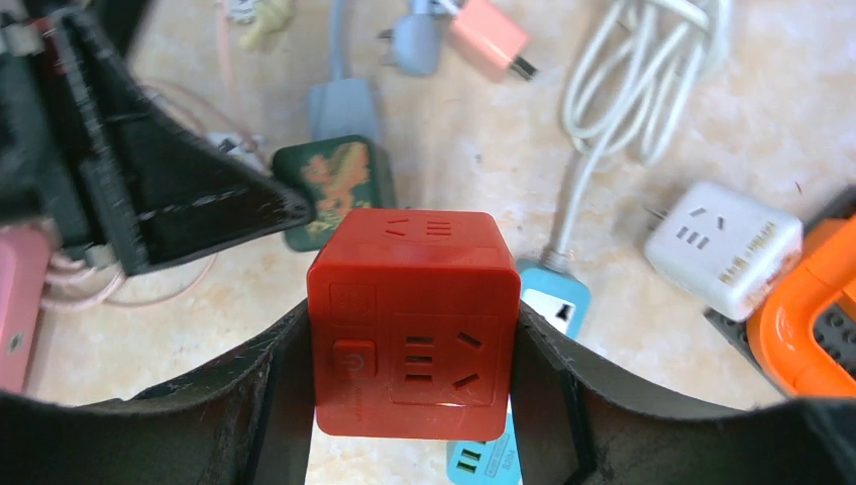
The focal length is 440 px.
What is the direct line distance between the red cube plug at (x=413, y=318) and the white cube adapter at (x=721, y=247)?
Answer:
Straight line: 20.4cm.
